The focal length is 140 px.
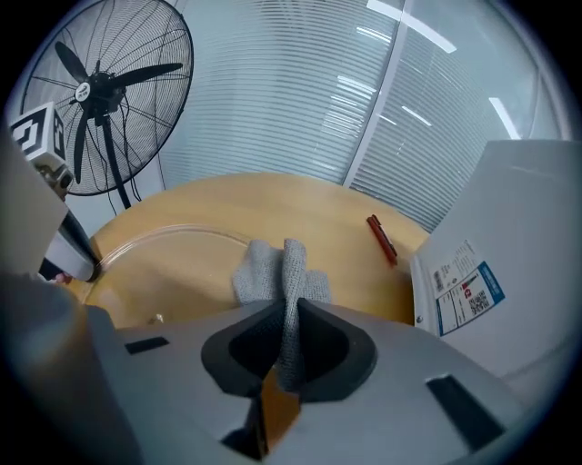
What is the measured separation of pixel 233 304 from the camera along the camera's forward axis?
0.386 ft

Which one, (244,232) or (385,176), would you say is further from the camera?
(385,176)

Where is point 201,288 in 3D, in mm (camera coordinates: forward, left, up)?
(107, 83, -52)

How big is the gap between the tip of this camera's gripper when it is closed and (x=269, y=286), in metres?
0.019

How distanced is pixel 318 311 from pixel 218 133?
0.748 metres

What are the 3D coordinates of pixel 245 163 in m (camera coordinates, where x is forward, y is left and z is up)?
(0.586, 0.215, 0.316)

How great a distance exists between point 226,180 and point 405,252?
0.433 metres

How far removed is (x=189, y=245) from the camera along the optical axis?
13.6 cm

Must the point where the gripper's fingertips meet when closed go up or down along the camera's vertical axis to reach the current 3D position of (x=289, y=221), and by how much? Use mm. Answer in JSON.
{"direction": "up", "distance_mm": 70}

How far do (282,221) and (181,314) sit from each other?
0.594 ft

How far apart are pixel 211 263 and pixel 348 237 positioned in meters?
0.216

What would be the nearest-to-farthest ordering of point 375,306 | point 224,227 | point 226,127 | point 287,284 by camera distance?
point 287,284, point 375,306, point 224,227, point 226,127

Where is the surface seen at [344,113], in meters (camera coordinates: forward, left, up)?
(0.404, -0.196, 0.442)

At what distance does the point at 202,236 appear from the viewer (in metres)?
0.151

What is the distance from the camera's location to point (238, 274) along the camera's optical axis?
5.08 inches

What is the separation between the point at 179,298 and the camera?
94mm

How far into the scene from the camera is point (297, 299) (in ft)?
0.324

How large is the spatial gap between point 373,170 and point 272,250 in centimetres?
58.2

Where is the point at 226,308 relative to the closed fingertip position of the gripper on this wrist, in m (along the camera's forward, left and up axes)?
(0.006, 0.054, -0.020)

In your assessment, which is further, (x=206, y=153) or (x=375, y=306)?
(x=206, y=153)

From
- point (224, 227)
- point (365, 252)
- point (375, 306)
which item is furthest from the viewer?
point (365, 252)

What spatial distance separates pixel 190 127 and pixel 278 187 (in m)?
0.649

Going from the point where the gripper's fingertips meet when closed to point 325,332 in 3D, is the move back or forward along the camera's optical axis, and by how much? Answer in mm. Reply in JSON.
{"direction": "back", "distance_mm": 38}

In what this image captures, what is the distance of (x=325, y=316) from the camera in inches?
2.93

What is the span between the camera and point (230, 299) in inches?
4.66

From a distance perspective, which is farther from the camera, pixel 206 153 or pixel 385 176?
pixel 206 153

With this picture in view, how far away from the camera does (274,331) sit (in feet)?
0.262
